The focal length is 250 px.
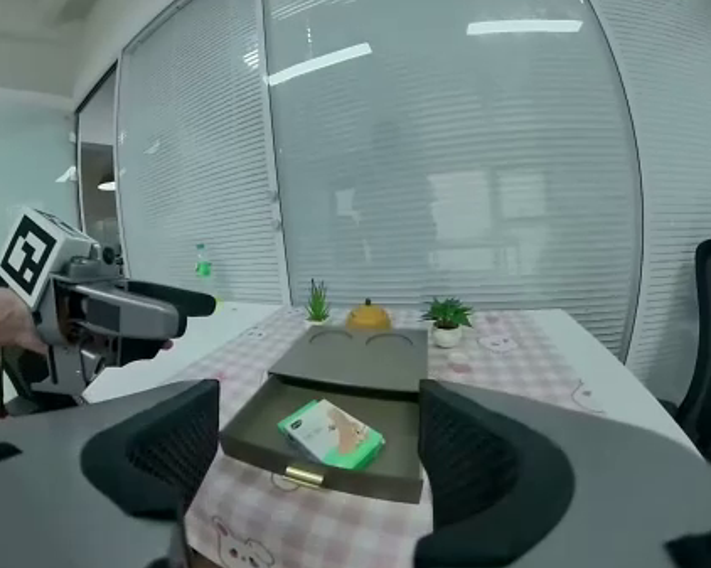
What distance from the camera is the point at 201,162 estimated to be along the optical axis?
823 millimetres

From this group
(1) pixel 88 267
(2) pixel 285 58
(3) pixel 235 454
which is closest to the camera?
(1) pixel 88 267

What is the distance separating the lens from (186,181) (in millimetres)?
864

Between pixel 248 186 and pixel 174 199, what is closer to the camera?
pixel 248 186

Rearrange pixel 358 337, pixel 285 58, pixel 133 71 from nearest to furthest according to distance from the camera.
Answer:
pixel 358 337 → pixel 285 58 → pixel 133 71

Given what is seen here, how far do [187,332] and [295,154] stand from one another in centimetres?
63.5

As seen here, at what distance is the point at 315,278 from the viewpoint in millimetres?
812

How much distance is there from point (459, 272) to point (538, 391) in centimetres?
39.6

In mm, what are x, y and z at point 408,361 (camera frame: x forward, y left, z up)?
(397, -84, -121)

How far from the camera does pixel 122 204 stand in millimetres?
1029

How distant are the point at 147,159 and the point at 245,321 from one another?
1.01 m

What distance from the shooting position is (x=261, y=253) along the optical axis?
0.84 meters

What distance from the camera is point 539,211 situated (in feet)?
1.95

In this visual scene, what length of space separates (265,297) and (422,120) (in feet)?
2.49

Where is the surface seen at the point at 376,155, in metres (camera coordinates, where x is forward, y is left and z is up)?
(0.665, -0.066, 0.357)

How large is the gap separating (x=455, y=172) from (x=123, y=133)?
167.0 cm

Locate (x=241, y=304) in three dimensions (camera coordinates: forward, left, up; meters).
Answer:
(0.873, 0.413, -0.080)

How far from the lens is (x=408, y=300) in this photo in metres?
0.75

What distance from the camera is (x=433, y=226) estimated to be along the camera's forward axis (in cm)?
67.9

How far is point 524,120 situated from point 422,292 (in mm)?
548

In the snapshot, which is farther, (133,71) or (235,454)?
(133,71)

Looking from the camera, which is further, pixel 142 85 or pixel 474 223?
pixel 142 85

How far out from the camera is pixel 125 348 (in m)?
0.20
